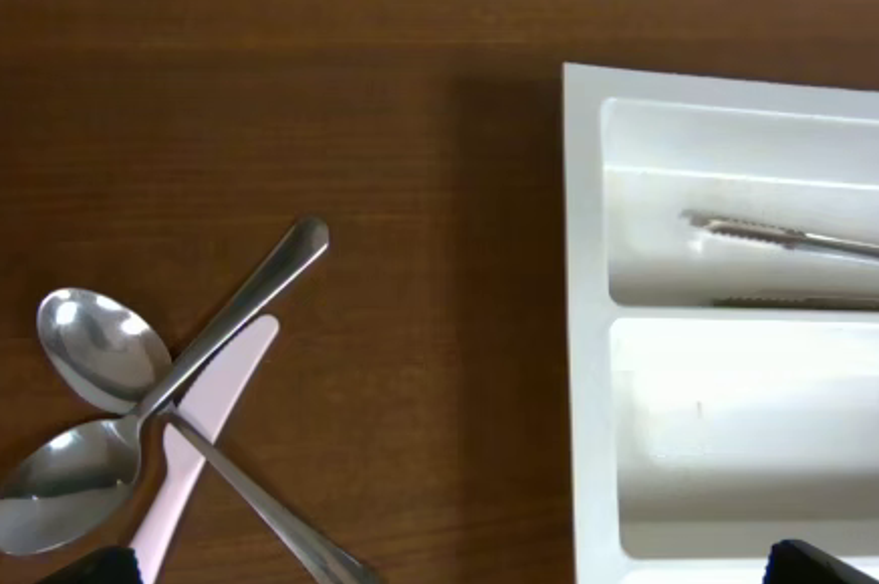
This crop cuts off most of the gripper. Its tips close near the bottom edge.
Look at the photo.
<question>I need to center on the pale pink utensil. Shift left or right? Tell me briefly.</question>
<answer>Hmm, left.</answer>
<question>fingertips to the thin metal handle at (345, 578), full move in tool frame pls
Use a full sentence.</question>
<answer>Move 4.8 cm to the left, 14.3 cm down and 14.0 cm forward.</answer>
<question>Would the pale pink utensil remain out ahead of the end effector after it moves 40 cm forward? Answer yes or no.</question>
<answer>no</answer>
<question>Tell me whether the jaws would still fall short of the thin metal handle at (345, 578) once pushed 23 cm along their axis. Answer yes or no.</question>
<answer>no</answer>
